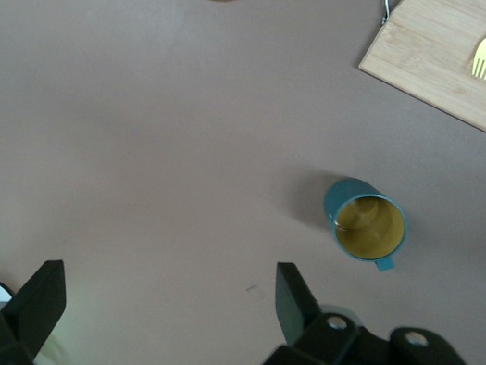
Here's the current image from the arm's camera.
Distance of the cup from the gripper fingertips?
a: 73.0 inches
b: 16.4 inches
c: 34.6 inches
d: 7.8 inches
b
